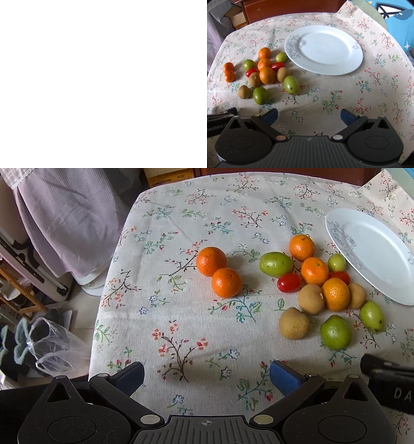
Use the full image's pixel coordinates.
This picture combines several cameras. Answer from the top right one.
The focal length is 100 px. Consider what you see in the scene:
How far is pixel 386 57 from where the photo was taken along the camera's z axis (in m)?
0.202

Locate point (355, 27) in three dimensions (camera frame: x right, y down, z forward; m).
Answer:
(0.182, -0.235, 0.293)

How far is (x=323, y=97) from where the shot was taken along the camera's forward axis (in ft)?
0.577

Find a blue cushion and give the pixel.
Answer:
[398, 16]

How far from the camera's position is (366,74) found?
205 mm

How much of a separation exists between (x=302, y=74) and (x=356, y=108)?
0.419ft

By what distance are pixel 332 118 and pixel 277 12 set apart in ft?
1.386

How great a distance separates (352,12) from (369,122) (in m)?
0.413

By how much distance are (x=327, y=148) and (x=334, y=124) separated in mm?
113

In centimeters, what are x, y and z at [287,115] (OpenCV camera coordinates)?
(-3.7, 4.8, 15.8)

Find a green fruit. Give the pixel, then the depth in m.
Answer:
(281, 56), 0.197 m

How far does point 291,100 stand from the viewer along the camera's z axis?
171 mm

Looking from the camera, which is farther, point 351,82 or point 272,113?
point 351,82

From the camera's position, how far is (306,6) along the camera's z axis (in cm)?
29.2

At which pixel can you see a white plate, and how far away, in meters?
[349, 38], 0.247 meters

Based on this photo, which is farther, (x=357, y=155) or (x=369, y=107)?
(x=369, y=107)

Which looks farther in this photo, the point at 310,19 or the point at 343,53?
the point at 310,19

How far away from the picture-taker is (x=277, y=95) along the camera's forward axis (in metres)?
0.174

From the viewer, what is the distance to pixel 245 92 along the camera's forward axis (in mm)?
153

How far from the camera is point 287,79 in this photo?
0.164 m
